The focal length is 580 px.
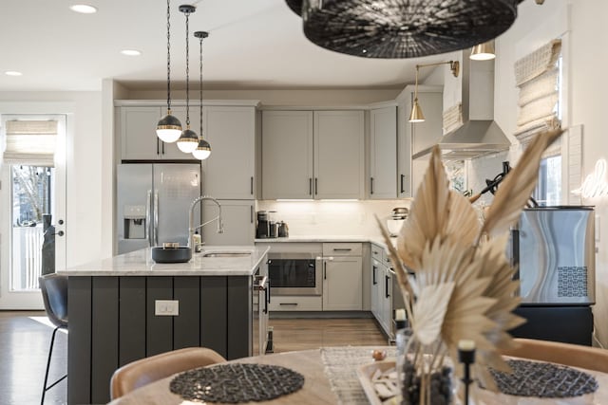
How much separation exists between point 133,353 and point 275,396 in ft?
6.59

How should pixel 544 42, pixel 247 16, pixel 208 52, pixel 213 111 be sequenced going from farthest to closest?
pixel 213 111 > pixel 208 52 > pixel 247 16 > pixel 544 42

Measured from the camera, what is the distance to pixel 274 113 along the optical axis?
668 cm

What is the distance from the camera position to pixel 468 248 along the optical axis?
3.26ft

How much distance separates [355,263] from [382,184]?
36.3 inches

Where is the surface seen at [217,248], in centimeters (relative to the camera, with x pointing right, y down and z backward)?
(-75, 40, -507)

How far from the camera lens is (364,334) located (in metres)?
5.65

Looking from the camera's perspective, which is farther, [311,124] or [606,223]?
[311,124]

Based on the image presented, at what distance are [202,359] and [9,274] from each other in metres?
6.17

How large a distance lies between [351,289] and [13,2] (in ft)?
13.8

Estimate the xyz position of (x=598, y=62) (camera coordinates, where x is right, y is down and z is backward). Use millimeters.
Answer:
(1431, -684, -2840)

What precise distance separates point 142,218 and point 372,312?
2697mm

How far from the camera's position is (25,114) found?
7.12 m

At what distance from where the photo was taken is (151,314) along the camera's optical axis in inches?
125

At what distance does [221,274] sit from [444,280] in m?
2.32

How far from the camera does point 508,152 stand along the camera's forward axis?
13.5 ft

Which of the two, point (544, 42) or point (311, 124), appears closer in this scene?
point (544, 42)

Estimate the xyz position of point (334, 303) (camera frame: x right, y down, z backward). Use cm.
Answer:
(34, 111, -643)

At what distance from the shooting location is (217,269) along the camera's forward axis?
125 inches

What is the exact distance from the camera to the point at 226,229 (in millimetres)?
6430

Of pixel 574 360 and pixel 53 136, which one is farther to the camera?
pixel 53 136

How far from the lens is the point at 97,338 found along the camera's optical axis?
125 inches

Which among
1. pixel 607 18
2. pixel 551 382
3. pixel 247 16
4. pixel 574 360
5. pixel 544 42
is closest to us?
pixel 551 382
